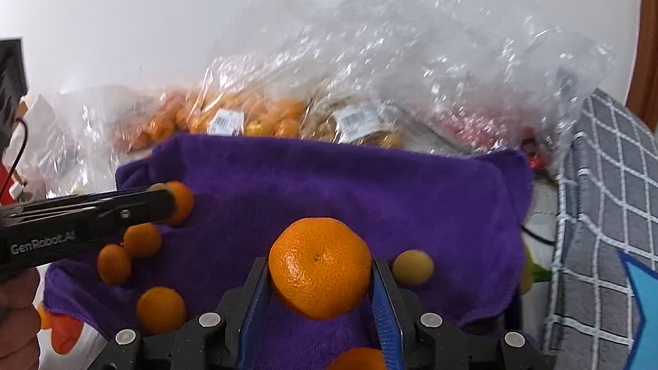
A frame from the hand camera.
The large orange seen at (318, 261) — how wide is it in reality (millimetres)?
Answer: 40mm
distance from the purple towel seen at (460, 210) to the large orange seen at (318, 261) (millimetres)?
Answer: 149mm
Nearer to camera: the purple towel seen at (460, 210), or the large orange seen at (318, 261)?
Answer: the large orange
